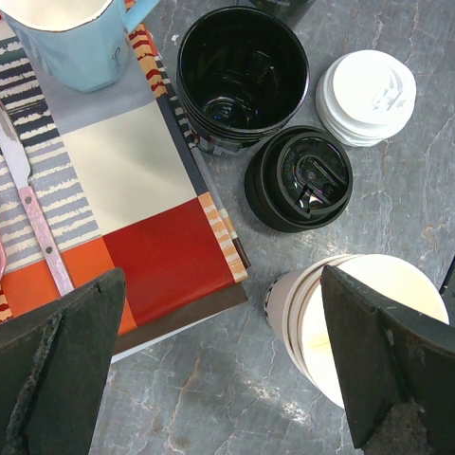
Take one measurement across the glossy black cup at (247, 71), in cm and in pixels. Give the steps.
Actual span ≈ 9.1 cm
Edge pixels: (181, 100), (302, 48)
Apparent span = √((302 − 181)² + (100 − 48)²) = 132 px
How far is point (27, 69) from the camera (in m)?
0.332
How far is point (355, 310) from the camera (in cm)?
10.7
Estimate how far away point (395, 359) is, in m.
0.082
